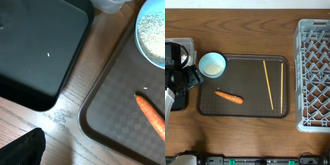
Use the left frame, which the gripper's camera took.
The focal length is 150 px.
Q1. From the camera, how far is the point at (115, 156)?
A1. ~290 millimetres

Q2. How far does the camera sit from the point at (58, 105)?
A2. ~283 millimetres

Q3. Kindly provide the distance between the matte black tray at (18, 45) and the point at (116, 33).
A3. ~170 millimetres

